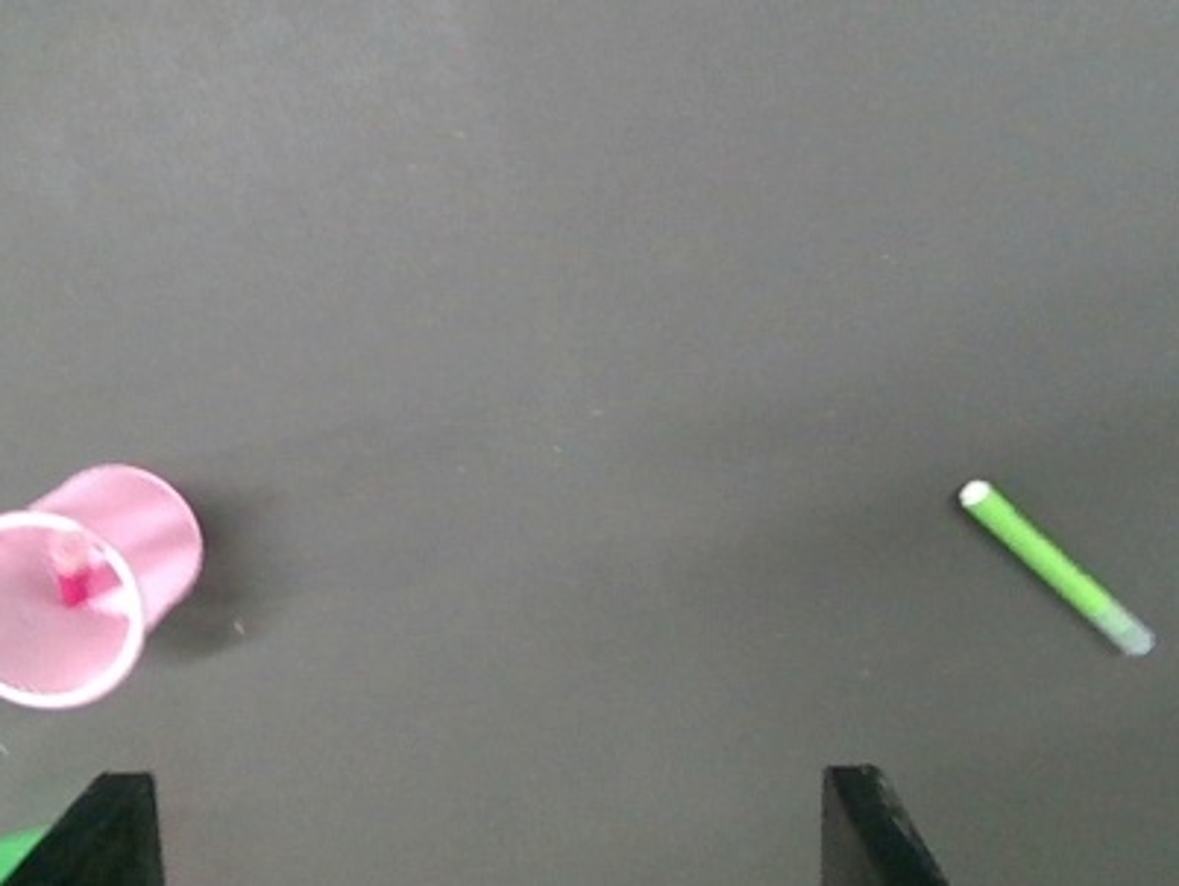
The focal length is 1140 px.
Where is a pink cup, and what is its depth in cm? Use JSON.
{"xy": [60, 588], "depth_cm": 56.3}
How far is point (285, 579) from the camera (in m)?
0.592
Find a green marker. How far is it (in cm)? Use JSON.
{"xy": [983, 503], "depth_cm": 57.3}
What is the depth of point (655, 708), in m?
0.607
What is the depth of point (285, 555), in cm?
58.9
